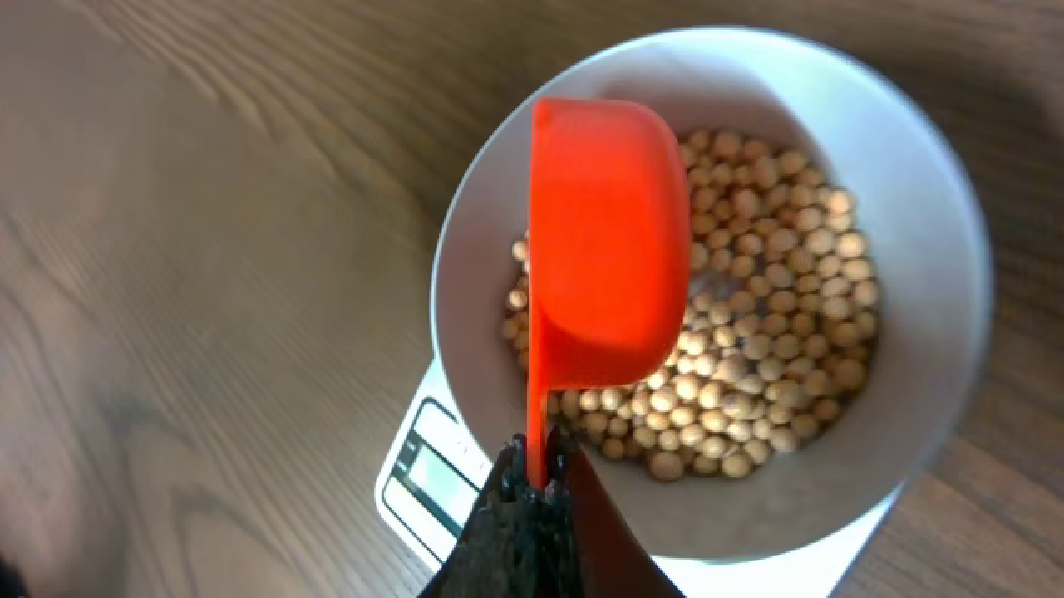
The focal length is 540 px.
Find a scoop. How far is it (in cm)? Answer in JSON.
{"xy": [607, 181], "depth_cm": 9.3}
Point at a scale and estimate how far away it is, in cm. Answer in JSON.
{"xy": [438, 465], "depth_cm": 21.7}
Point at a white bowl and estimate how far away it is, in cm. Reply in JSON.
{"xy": [755, 82], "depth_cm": 13.2}
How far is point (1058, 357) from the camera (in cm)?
15.1
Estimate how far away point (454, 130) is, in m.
0.260
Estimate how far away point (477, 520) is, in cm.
7.4
